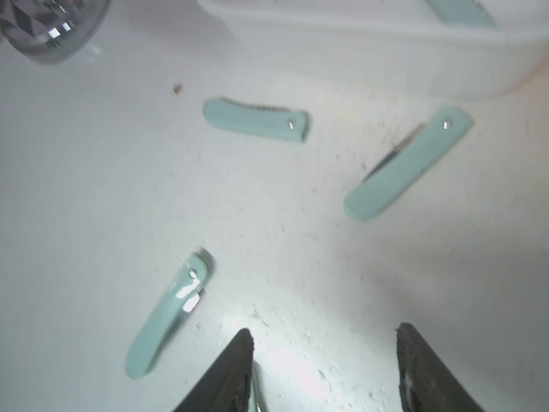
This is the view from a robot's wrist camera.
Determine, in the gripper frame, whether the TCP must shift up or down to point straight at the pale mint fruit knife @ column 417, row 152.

Up.

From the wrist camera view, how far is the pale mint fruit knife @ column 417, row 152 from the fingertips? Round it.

14 cm.

